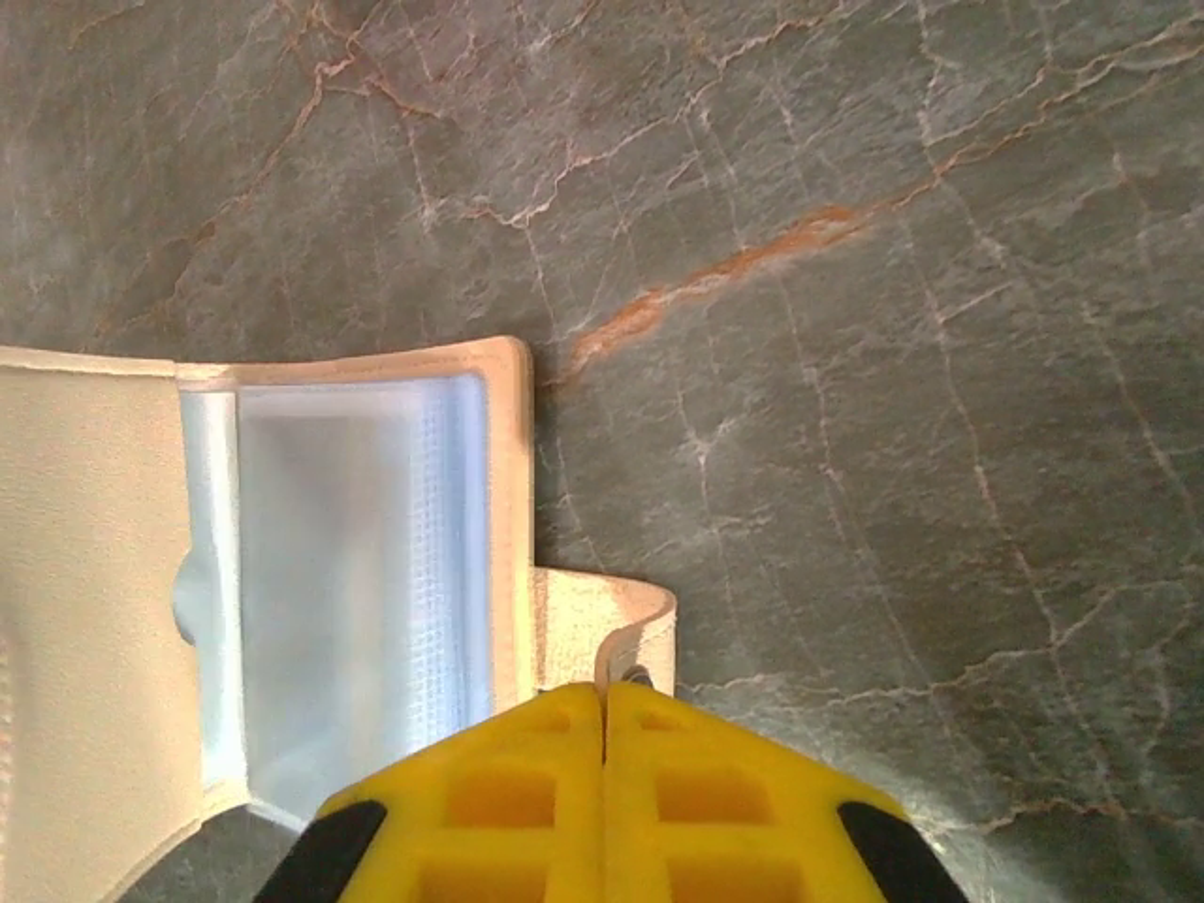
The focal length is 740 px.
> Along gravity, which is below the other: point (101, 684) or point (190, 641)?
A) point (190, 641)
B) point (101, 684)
A
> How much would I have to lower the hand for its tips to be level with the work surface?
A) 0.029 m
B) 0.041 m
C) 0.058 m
A
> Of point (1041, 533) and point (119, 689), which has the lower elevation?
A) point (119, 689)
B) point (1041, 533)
B
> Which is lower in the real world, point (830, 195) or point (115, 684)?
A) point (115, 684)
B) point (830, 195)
B
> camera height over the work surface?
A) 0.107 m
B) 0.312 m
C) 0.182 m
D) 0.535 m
A
